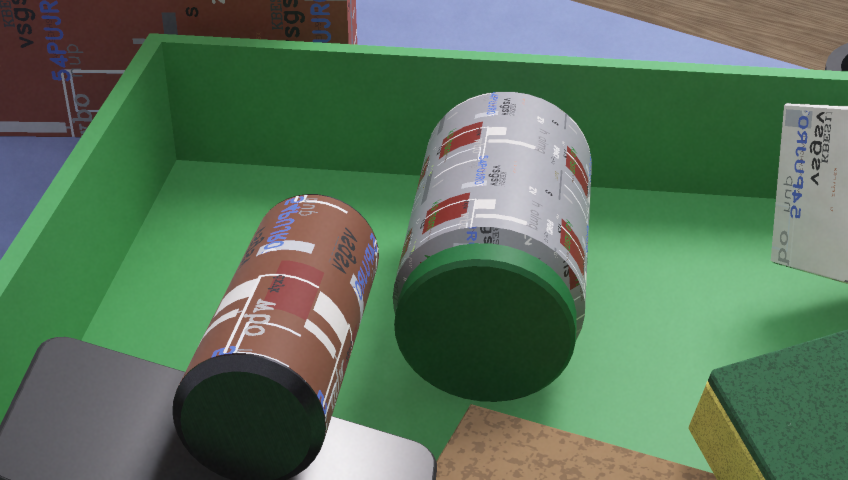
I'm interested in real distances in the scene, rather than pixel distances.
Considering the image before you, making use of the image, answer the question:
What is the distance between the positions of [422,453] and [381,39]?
0.417 metres

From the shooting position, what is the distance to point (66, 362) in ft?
1.592

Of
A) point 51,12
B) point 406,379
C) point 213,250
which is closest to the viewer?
point 406,379

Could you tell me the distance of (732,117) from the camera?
2.238 feet

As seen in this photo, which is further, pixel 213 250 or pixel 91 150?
pixel 213 250

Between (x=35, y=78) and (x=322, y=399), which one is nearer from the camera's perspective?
(x=322, y=399)

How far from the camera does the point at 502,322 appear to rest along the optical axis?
1.783 feet

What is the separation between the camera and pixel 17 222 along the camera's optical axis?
2.281 feet

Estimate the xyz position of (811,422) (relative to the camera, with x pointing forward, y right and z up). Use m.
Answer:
(0.480, 0.139, -0.065)

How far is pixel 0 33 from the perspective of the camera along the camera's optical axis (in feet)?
2.391

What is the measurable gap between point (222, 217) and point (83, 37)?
0.434 ft

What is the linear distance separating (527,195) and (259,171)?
21.3cm

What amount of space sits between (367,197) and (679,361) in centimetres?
19.7

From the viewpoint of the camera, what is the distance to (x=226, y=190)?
2.343ft

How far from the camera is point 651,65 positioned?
0.676 meters

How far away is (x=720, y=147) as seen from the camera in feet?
2.273

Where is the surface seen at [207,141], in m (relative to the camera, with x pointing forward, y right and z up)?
(0.730, -0.118, 0.054)
